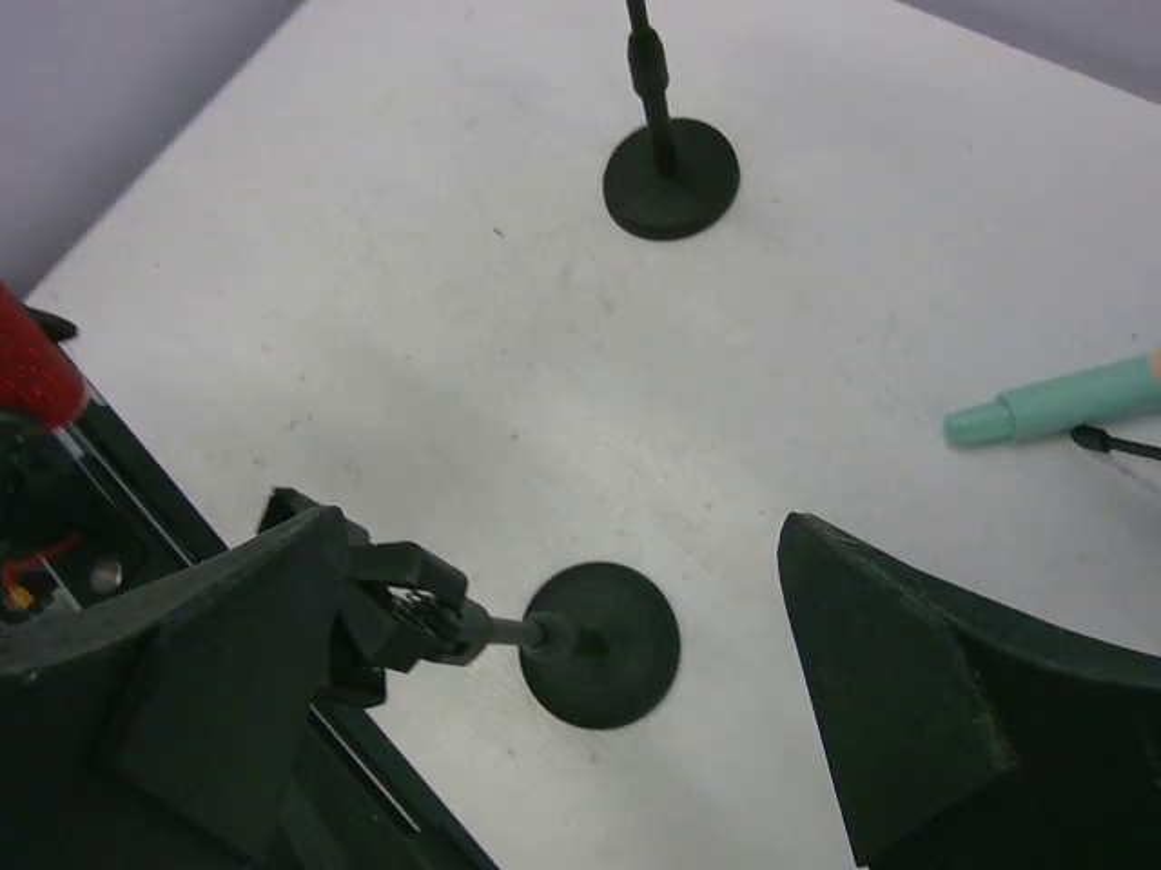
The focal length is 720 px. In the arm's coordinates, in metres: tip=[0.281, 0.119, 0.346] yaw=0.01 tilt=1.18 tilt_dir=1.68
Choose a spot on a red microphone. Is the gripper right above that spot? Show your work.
Red microphone: at (42, 385)
Spot straight below the gripper: (692, 613)
Error right in the image: about -0.244 m
Error up in the image: about 0.079 m
Image right, in the arm's axes = (cos(yaw), sin(yaw)) = (cos(0.01), sin(0.01)) = (1.000, 0.010)
Image up, in the arm's axes = (-sin(yaw), cos(yaw)) = (-0.010, 1.000)
Move = error right * image right + error up * image up = -0.244 * (1.000, 0.010) + 0.079 * (-0.010, 1.000) = (-0.245, 0.077) m
Target = tip + move = (0.281, 0.119) + (-0.245, 0.077) = (0.036, 0.196) m
Length of the move = sqrt((-0.245)^2 + 0.077^2) = 0.257 m
Lined up (within 0.02 m)? 0.257 >= 0.02, so no
